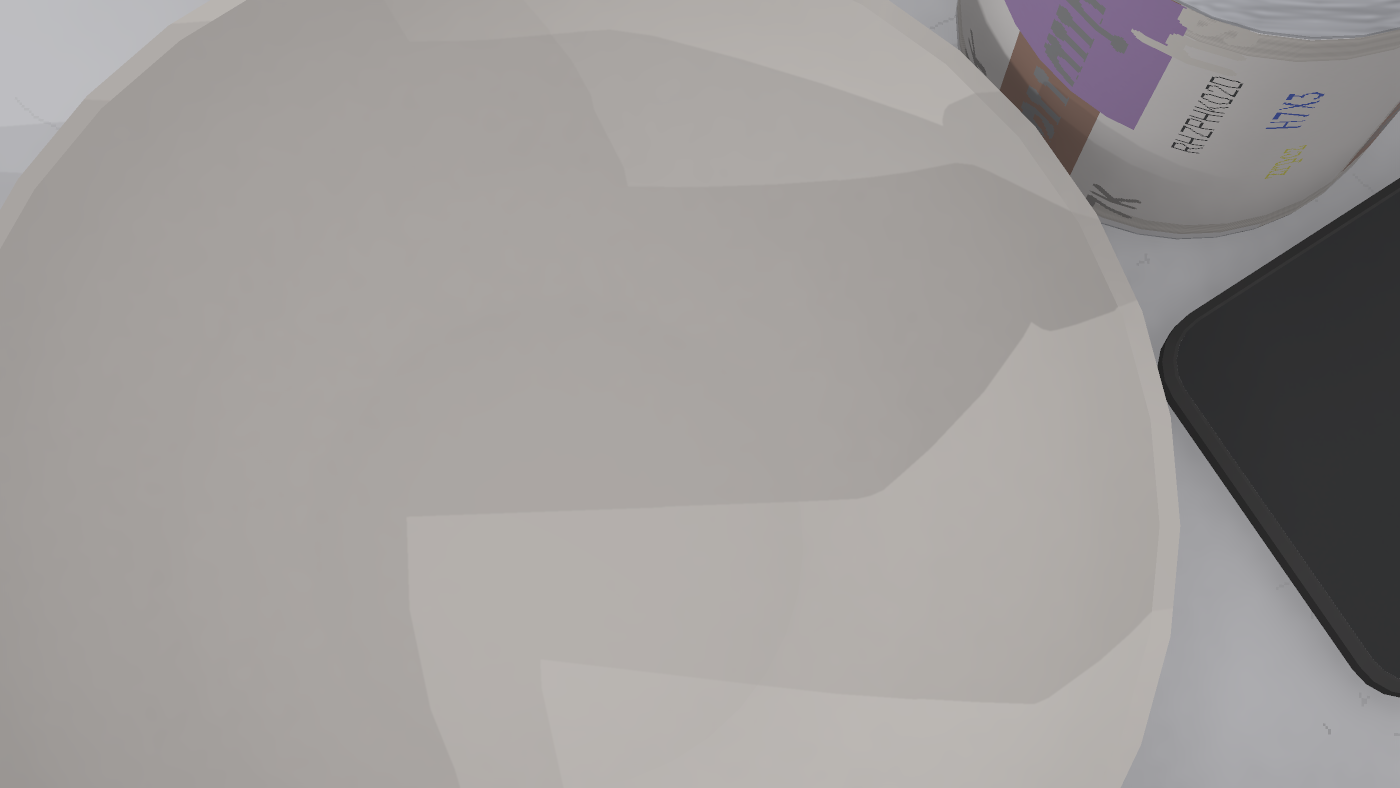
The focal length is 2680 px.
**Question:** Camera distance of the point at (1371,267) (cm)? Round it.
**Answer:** 43 cm.

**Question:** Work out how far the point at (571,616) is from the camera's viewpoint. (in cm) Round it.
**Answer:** 43 cm.

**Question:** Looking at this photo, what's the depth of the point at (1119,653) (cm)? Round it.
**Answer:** 39 cm.

